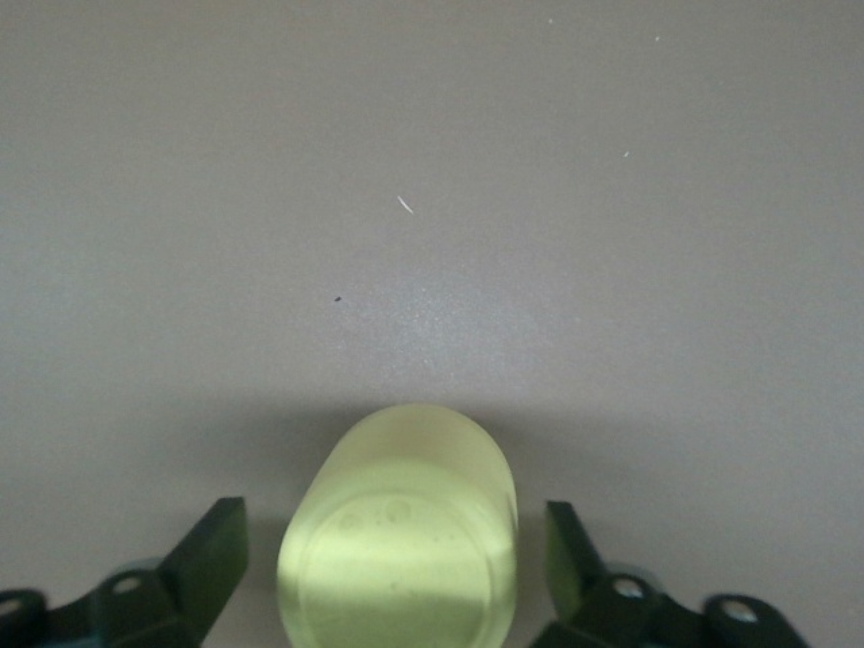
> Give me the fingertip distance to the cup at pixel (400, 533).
0.048 m
